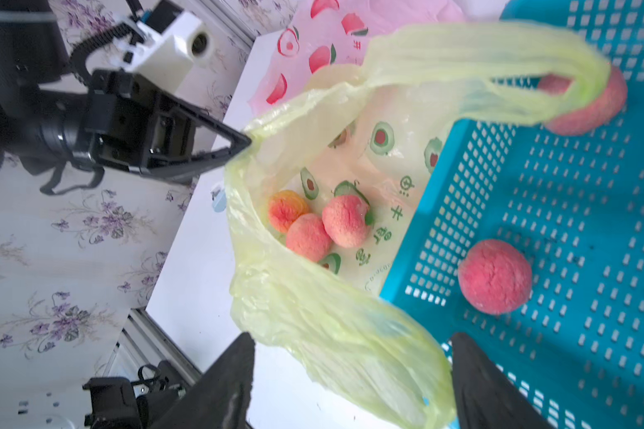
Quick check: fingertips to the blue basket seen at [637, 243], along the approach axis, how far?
Looks like 0.138 m.
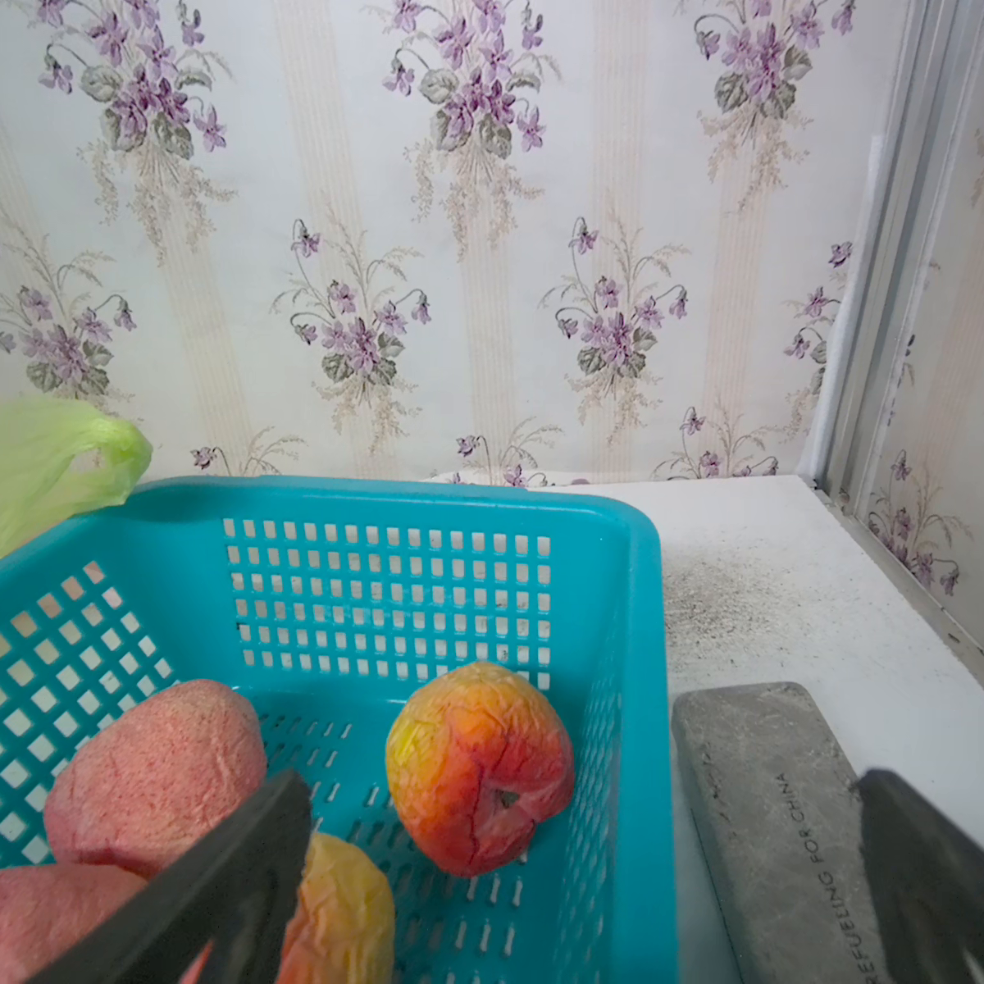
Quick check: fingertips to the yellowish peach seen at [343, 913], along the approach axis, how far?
Looks like 0.028 m.
